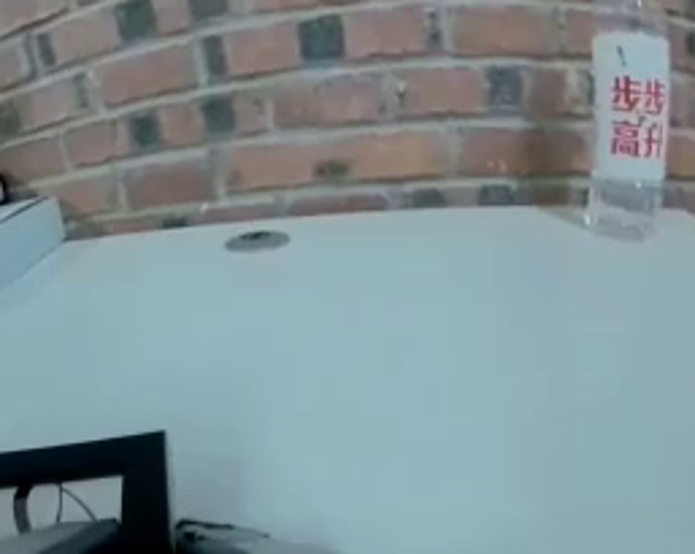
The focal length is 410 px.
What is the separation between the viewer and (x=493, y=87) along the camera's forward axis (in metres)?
0.426

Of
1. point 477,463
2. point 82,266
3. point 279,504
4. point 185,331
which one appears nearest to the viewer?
point 279,504

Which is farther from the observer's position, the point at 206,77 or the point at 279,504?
the point at 206,77

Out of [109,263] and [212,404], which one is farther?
[109,263]

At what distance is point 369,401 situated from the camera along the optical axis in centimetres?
18.9

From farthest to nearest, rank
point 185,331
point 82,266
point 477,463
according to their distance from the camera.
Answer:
point 82,266 → point 185,331 → point 477,463

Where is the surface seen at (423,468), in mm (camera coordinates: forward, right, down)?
(156, 32, 70)

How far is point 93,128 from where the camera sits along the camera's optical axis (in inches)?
15.08

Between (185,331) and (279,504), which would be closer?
(279,504)

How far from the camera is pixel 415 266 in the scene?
1.062ft

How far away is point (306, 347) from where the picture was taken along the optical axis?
0.741 ft

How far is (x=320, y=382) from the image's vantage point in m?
0.200

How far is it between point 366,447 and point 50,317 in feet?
0.810

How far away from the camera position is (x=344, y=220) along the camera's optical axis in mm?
423

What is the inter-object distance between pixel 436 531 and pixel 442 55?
1.341 ft

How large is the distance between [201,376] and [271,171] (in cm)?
28.9

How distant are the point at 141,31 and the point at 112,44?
0.036 m

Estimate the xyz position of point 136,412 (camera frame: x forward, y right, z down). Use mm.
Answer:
(168, -95, 65)

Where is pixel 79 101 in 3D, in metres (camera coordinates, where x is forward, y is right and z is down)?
(0.368, -0.274, -0.209)

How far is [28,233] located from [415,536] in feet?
1.443

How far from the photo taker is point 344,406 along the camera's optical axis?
0.185 meters

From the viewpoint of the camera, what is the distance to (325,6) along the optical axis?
0.377 m

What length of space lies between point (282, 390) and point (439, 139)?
0.338 meters
